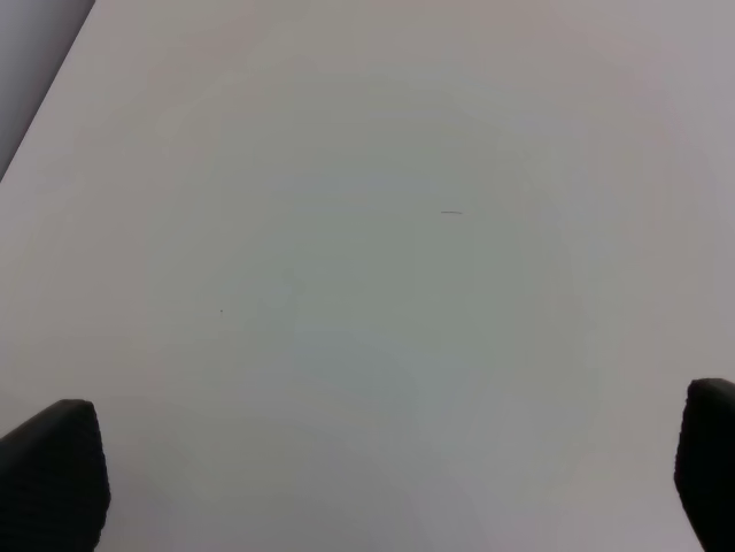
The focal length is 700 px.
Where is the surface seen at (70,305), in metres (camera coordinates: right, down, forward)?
(-0.173, 0.016, 0.407)

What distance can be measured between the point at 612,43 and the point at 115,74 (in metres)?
0.372

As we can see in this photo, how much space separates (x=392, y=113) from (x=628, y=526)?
303 millimetres

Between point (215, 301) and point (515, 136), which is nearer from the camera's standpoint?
point (215, 301)

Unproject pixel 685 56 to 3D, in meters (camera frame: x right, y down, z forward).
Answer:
(0.237, -0.166, 0.533)

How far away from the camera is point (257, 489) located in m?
0.353

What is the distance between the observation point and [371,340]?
399mm

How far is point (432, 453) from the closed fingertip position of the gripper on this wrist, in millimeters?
255

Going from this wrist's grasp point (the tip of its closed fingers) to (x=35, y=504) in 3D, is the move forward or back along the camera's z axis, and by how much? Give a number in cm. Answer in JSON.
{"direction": "back", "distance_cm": 2.2}

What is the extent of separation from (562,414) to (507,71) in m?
0.267

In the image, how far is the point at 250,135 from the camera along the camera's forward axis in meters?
0.482

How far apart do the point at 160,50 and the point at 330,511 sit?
362 millimetres

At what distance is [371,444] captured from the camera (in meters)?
0.367

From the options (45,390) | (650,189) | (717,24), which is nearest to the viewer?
(45,390)

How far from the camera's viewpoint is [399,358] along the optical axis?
0.394 m

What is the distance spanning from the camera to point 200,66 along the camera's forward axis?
0.517 m

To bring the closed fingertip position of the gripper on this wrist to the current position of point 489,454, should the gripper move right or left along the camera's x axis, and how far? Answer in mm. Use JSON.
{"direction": "right", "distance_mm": 58}

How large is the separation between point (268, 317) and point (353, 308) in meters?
0.050

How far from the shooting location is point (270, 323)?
40.4 cm

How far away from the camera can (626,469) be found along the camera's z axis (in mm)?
364

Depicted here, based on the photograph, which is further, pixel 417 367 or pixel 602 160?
pixel 602 160

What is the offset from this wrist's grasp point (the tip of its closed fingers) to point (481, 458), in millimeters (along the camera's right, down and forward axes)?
(54, 66, 245)

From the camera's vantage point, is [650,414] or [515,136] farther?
[515,136]

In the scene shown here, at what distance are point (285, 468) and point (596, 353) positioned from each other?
0.184 m

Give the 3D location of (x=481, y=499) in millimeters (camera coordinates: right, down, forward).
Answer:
(56, 111, 353)

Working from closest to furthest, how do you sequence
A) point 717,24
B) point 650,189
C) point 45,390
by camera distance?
1. point 45,390
2. point 650,189
3. point 717,24

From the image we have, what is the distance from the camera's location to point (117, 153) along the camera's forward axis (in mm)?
470
